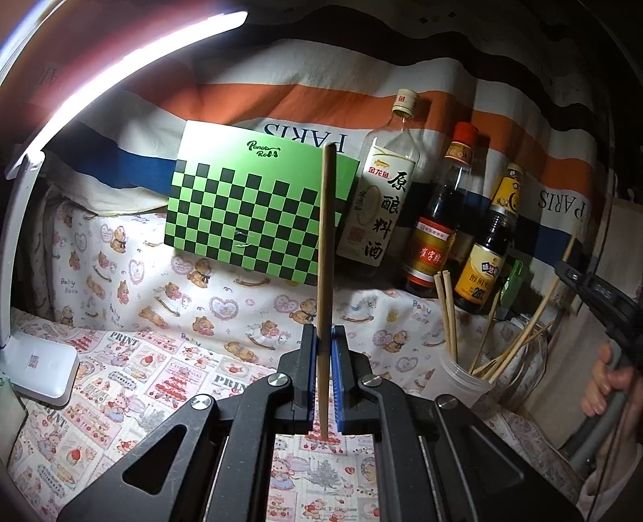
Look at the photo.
From the camera, how far is pixel (145, 158)?
Options: 234 mm | 722 mm | 411 mm
-> 234 mm
How far does the camera sit from pixel (326, 108)?
Options: 85 mm | 305 mm | 45 mm | 161 mm
-> 305 mm
So how much further back is pixel (431, 215) than pixel (191, 375), then?
Options: 23 mm | 46 mm
-> 46 mm
